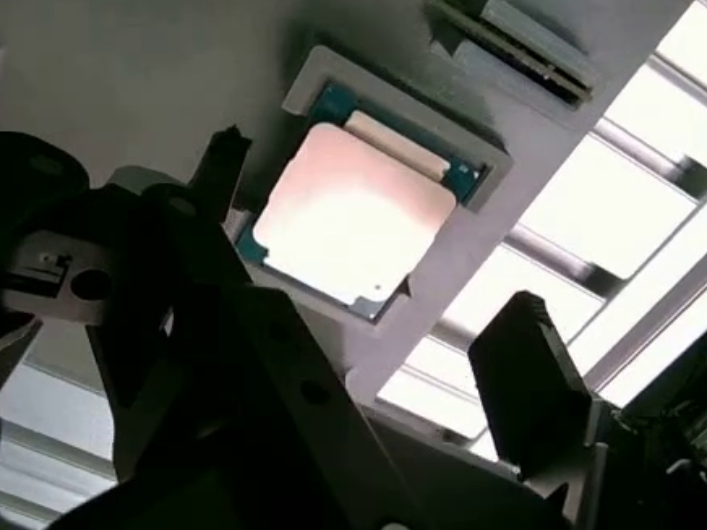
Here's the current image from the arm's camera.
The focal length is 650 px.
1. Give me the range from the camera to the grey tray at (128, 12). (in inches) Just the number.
6.0
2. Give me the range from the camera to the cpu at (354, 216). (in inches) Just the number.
6.6
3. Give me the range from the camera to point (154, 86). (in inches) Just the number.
6.4
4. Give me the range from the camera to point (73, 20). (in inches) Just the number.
6.0
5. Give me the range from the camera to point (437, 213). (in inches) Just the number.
6.6
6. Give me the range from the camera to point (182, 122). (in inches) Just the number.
6.6
